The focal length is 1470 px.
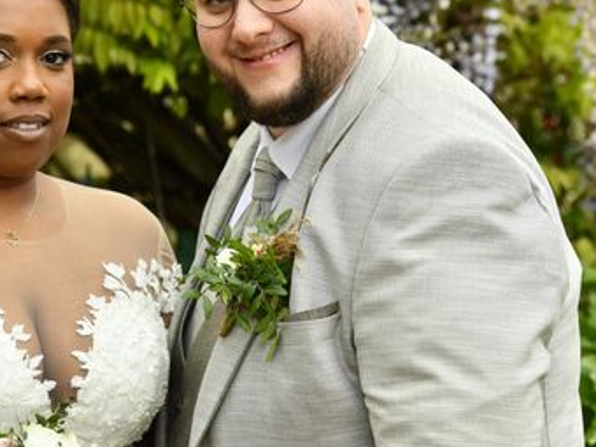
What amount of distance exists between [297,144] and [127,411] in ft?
2.08

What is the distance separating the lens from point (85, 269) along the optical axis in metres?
2.98

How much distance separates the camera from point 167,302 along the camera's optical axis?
3.15 meters

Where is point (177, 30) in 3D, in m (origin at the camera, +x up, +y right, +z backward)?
(0.61, -0.38, -4.64)

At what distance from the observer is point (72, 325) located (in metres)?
2.88

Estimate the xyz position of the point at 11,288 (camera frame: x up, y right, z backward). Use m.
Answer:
(-0.13, -0.55, -2.82)

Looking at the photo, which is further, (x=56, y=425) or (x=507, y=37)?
(x=507, y=37)

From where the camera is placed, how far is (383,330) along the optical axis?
238 centimetres

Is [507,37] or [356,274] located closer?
[356,274]

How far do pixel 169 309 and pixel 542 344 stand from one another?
0.98 metres

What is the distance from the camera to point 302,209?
8.68ft

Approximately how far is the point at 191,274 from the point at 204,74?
2448mm

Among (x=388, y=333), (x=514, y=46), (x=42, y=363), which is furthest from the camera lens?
(x=514, y=46)

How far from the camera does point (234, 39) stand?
2.62 meters

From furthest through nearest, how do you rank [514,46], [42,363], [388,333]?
[514,46], [42,363], [388,333]

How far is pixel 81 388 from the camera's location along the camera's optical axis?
111 inches

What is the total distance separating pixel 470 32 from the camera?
5235 millimetres

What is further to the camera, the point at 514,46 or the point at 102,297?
the point at 514,46

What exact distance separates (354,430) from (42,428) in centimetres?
53

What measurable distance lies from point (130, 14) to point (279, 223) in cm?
210

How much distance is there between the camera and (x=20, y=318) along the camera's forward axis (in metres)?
2.81

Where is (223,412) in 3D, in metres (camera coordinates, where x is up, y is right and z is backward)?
(-0.34, -0.13, -2.62)

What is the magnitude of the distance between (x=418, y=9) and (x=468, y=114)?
2552 mm
